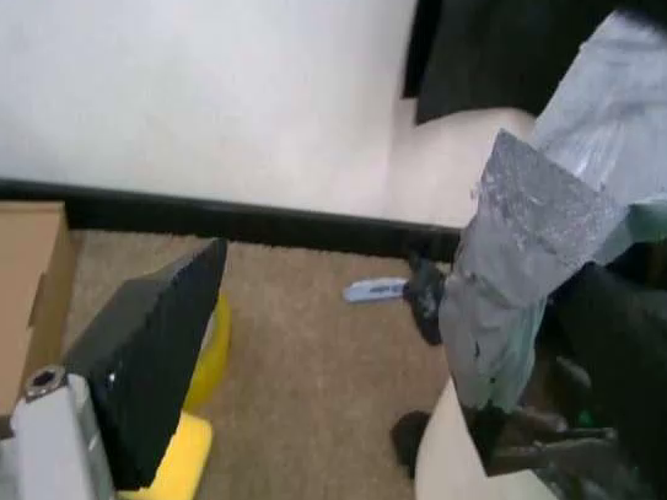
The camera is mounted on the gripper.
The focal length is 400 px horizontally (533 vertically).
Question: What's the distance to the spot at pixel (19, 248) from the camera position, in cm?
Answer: About 40.7 centimetres

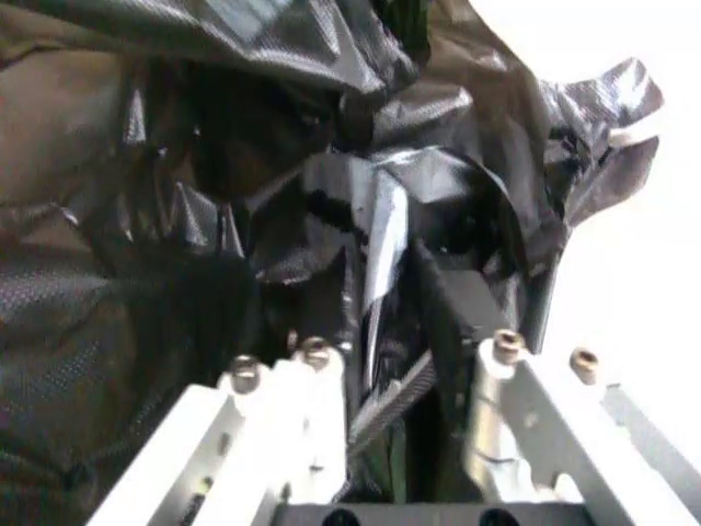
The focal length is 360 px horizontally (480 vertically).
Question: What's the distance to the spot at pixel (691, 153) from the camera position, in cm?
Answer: About 20.3 centimetres

